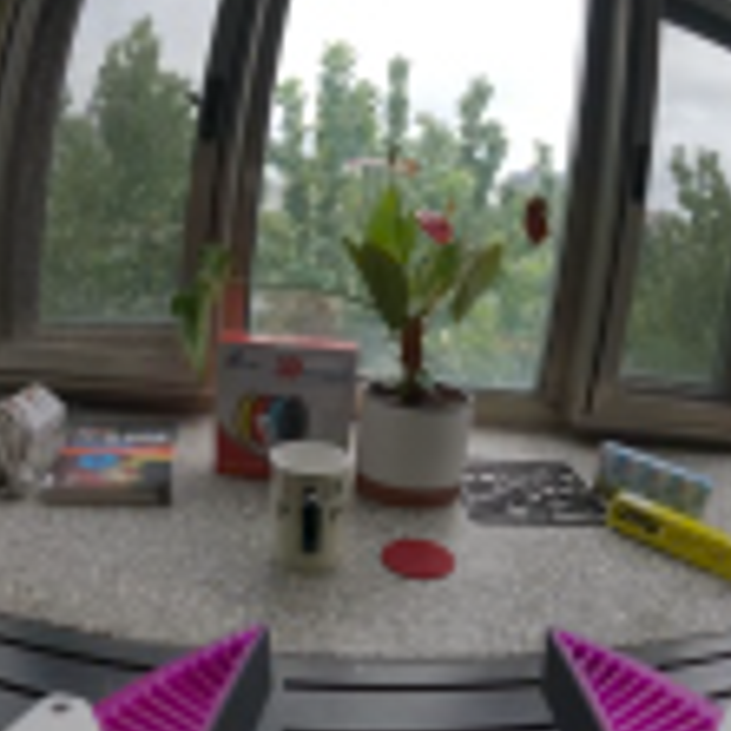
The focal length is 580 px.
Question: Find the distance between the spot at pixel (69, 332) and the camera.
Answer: 1121 mm

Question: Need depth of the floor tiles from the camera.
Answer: The camera can't see the floor tiles from here.

